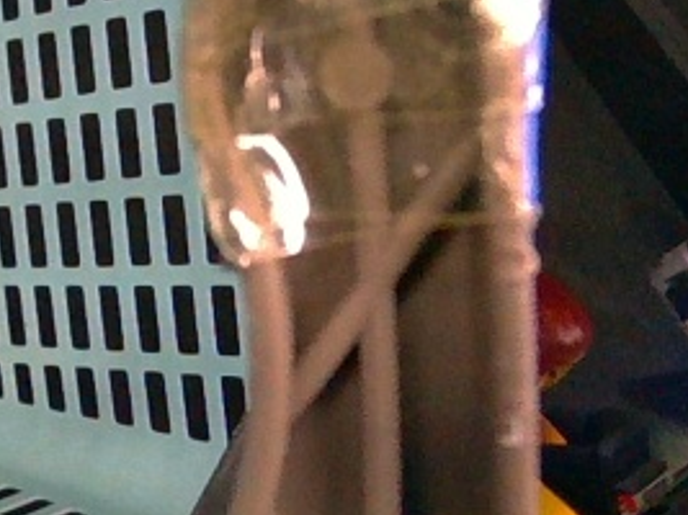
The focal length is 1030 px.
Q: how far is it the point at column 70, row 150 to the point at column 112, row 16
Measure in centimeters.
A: distance from the point at column 70, row 150 to the point at column 112, row 16 is roughly 4.3 cm
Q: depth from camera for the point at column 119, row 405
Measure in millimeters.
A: The distance between the lens and the point at column 119, row 405 is 305 mm.
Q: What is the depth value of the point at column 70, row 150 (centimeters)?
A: The depth of the point at column 70, row 150 is 30.0 cm.
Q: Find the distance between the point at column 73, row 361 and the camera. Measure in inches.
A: In this image, the depth of the point at column 73, row 361 is roughly 12.4 in.
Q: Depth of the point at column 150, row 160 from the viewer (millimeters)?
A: The depth of the point at column 150, row 160 is 283 mm.
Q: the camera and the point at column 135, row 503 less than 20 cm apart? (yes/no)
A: No.
